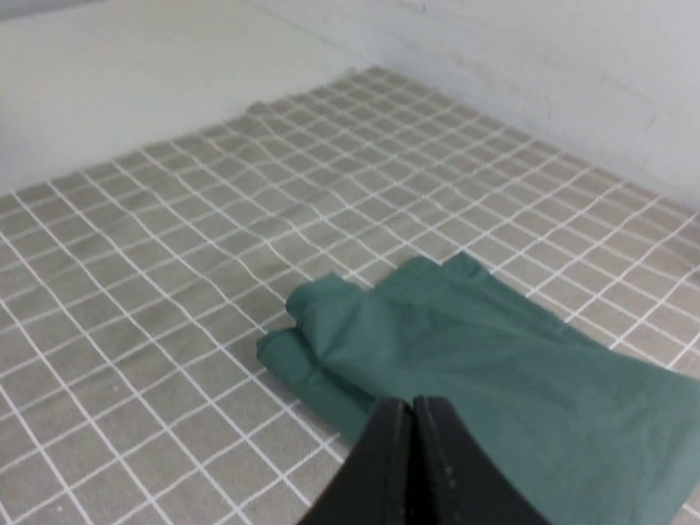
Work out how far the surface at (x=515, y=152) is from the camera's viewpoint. It's roughly 88.7 centimetres from the lens.
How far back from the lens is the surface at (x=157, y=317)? It's roughly 63.4 centimetres from the lens.
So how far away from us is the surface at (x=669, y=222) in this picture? It's 75.5 centimetres away.
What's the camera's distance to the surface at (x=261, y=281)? It's roughly 67.6 centimetres from the lens.
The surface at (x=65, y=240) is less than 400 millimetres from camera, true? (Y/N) N
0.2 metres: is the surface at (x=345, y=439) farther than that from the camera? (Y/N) Y
